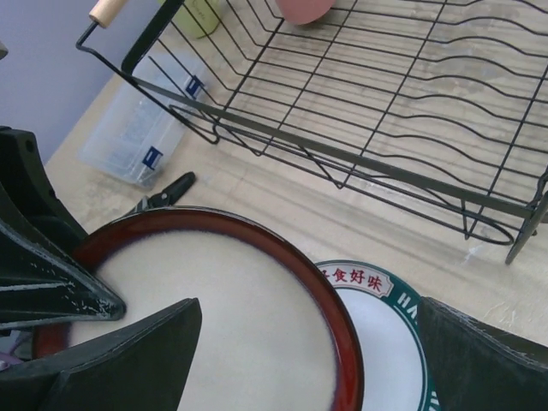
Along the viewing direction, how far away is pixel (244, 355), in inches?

9.1 inches

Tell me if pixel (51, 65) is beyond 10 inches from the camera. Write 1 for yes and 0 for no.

1

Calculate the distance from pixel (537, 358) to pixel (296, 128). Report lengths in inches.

16.8 inches

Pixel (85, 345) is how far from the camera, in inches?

3.7 inches

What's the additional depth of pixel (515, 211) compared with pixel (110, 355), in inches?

4.4 inches

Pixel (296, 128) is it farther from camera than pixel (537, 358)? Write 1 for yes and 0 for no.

1

